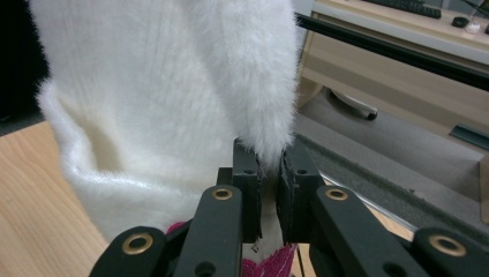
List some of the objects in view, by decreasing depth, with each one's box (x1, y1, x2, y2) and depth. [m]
beige desk: [299, 0, 489, 155], 1.115 m
black computer mouse: [452, 16, 469, 28], 1.068 m
beige desk: [0, 122, 107, 277], 0.355 m

